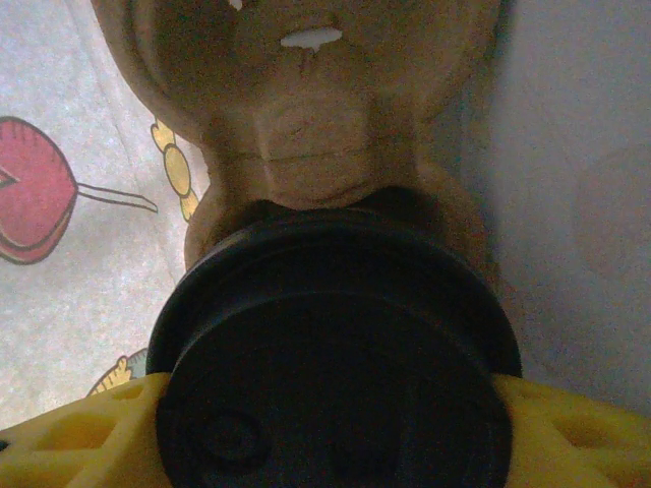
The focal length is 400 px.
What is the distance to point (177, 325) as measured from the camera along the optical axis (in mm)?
87

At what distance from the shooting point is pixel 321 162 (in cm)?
10.9

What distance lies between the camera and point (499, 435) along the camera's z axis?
77 mm

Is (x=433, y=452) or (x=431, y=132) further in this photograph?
(x=431, y=132)

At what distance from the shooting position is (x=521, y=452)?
0.07 m

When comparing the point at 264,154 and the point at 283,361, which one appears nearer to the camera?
the point at 283,361

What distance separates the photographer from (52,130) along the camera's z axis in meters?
0.09

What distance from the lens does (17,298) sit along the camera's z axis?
0.08 metres

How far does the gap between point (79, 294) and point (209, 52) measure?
0.255 feet

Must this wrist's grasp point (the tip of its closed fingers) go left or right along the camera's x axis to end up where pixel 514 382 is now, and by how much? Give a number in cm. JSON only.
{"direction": "right", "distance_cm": 3.8}

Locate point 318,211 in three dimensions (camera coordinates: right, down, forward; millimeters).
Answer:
(-2, -7, 83)

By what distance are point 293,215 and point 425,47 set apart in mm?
63

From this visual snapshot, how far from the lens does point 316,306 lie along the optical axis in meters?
0.07

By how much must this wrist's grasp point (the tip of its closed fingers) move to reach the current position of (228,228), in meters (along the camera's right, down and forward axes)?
(-0.032, -0.041, 0.032)

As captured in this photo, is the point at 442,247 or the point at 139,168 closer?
the point at 442,247

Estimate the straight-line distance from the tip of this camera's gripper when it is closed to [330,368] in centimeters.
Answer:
2.4

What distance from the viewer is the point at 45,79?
8.8cm

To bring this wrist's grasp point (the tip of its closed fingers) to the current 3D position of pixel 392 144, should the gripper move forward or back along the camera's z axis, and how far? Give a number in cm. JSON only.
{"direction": "forward", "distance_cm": 1.9}

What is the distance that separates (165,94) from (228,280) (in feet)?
0.21

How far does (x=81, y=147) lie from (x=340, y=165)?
6.5 centimetres

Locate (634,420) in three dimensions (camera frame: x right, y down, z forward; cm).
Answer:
(5.3, 3.0, 6.8)

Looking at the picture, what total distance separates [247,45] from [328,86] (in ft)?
0.12

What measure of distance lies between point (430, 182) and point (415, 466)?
7.4 centimetres

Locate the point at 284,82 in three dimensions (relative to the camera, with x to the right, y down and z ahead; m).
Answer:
(-0.012, -0.047, 0.114)

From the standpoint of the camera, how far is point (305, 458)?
80mm
